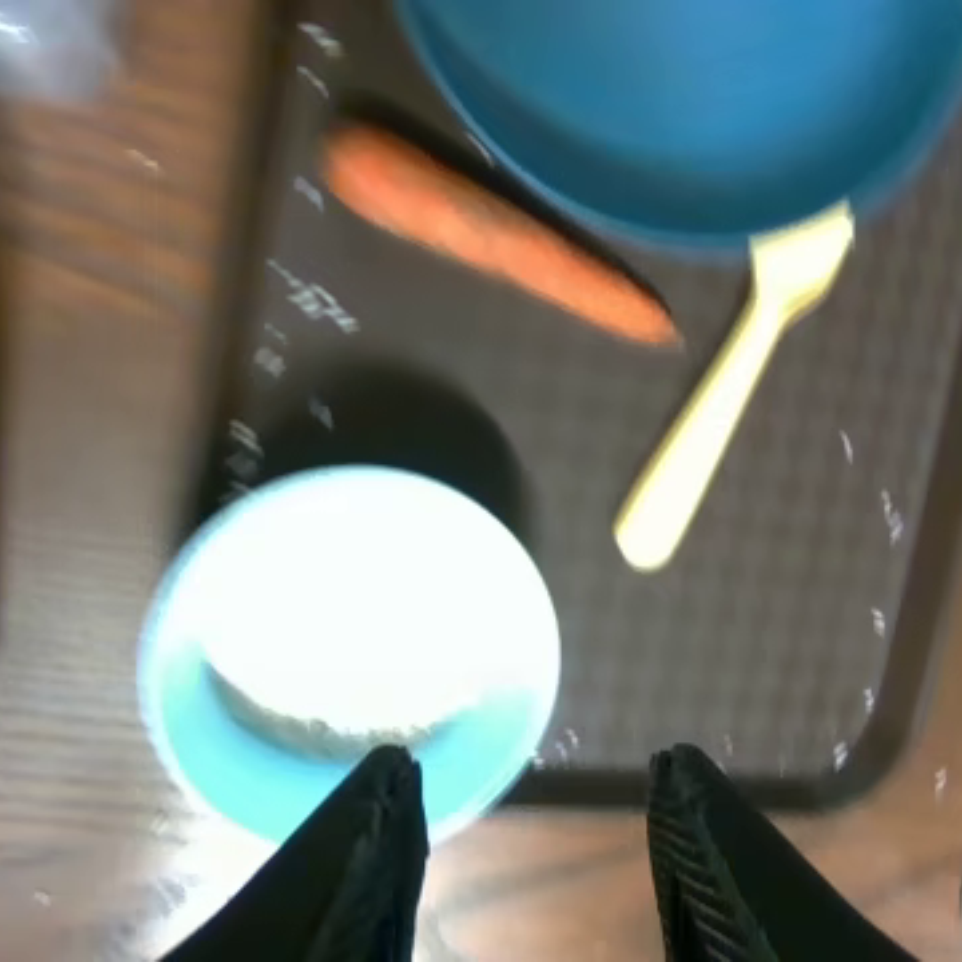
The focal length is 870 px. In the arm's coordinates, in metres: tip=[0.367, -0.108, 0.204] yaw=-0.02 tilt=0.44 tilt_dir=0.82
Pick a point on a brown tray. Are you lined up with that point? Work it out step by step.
Brown tray: at (749, 653)
Where the gripper would land: (344, 516)
Error right in the picture: about 0.161 m
Error up in the picture: about -0.067 m
Picture right, in the arm's axes = (cos(yaw), sin(yaw)) = (cos(-0.02), sin(-0.02)) = (1.000, -0.020)
Picture up, in the arm's axes = (-sin(yaw), cos(yaw)) = (0.020, 1.000)
Move = error right * picture right + error up * picture up = 0.161 * (1.000, -0.020) + (-0.067) * (0.020, 1.000) = (0.160, -0.070) m
New position = tip + move = (0.367, -0.108) + (0.160, -0.070) = (0.527, -0.178) m
Length of the move = sqrt(0.160^2 + (-0.070)^2) = 0.175 m
Lined up (within 0.02 m)? 0.175 >= 0.02, so no
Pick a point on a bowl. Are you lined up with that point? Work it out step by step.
Bowl: at (356, 551)
Where the gripper would land: (344, 516)
Error right in the picture: about 0.005 m
Error up in the picture: about -0.015 m
Picture right, in the arm's axes = (cos(yaw), sin(yaw)) = (cos(-0.02), sin(-0.02)) = (1.000, -0.020)
Picture up, in the arm's axes = (-sin(yaw), cos(yaw)) = (0.020, 1.000)
Move = error right * picture right + error up * picture up = 0.005 * (1.000, -0.020) + (-0.015) * (0.020, 1.000) = (0.005, -0.015) m
New position = tip + move = (0.367, -0.108) + (0.005, -0.015) = (0.372, -0.123) m
Length of the move = sqrt(0.005^2 + (-0.015)^2) = 0.016 m
Lined up (within 0.02 m)? 0.016 < 0.02, so yes
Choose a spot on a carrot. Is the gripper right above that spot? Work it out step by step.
Carrot: at (394, 185)
Where the gripper would land: (344, 516)
Error right in the picture: about 0.016 m
Error up in the picture: about 0.099 m
Picture right, in the arm's axes = (cos(yaw), sin(yaw)) = (cos(-0.02), sin(-0.02)) = (1.000, -0.020)
Picture up, in the arm's axes = (-sin(yaw), cos(yaw)) = (0.020, 1.000)
Move = error right * picture right + error up * picture up = 0.016 * (1.000, -0.020) + 0.099 * (0.020, 1.000) = (0.018, 0.099) m
New position = tip + move = (0.367, -0.108) + (0.018, 0.099) = (0.385, -0.009) m
Length of the move = sqrt(0.018^2 + 0.099^2) = 0.101 m
Lined up (within 0.02 m)? 0.101 >= 0.02, so no
